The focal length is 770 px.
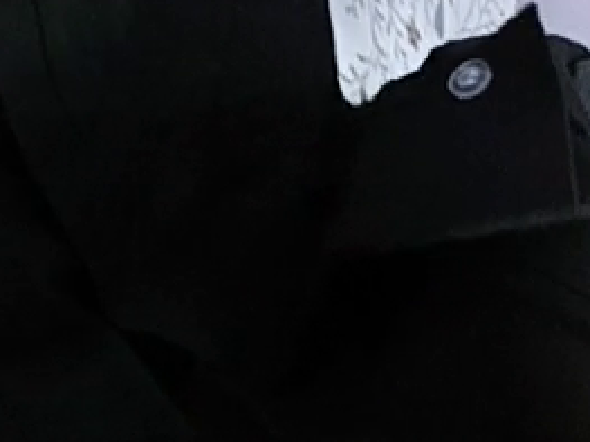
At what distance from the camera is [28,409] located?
0.17 m

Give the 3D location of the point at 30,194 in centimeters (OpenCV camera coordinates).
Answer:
(-6.1, -0.6, 17.0)

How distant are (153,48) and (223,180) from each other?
0.05 metres

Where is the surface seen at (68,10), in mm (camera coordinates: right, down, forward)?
(-55, -51, 176)

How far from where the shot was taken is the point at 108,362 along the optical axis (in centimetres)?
18.6

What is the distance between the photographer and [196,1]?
22.7 cm

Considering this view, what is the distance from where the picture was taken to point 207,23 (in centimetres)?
23.3

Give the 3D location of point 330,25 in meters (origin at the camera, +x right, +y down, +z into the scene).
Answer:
(0.015, -0.080, 0.307)

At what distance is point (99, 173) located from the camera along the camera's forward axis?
0.19 metres

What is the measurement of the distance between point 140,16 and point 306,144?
0.09m

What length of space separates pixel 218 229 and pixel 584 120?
0.12 m

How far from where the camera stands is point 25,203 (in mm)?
169

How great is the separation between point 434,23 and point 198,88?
0.25 metres

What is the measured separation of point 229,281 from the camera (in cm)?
22.9

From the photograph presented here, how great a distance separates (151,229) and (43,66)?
57 millimetres

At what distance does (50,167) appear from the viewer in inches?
6.80

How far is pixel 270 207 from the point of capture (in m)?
0.26
